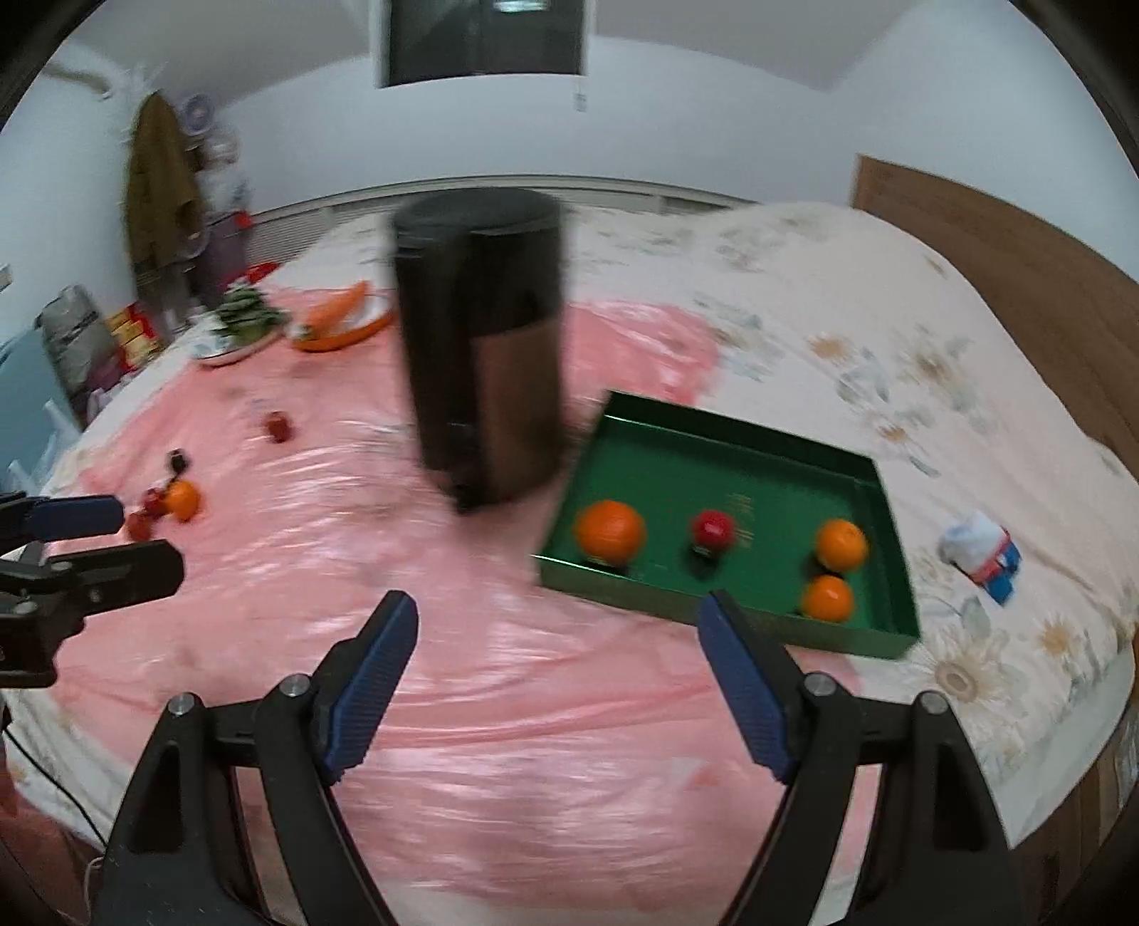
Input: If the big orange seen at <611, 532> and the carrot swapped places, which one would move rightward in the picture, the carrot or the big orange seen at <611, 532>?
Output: the carrot
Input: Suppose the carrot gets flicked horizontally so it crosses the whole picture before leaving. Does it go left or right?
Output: right
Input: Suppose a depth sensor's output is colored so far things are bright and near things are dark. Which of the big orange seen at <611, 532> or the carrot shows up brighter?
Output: the carrot
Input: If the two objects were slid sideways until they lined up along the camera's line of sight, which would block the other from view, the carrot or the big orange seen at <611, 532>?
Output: the big orange
